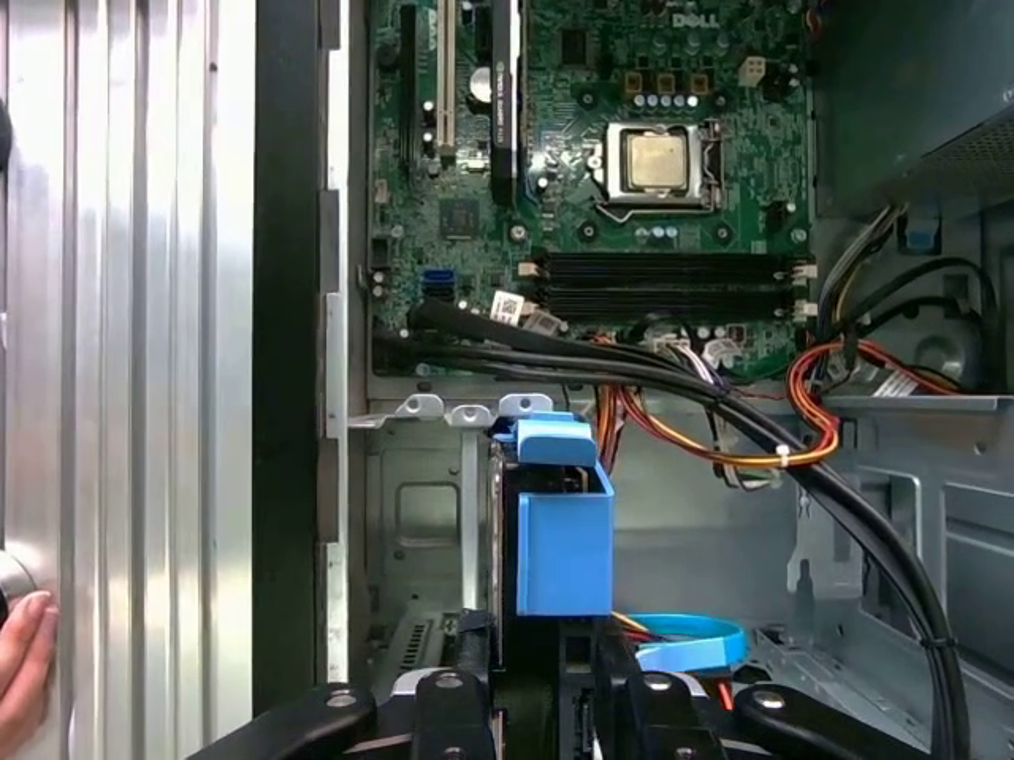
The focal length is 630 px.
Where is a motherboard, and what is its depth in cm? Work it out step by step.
Position in the image: (593, 162)
Opposite edges: (372, 184), (808, 189)
Apparent span = √((808 − 372)² + (189 − 184)²) = 436 px
Real span ≈ 24.3 cm
Distance from the camera = focal length × real span / apparent span = 630 × 24.3 / 436 = 35.1 cm
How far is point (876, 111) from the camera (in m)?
0.303
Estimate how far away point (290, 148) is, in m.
0.185
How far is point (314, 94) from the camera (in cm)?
18.6
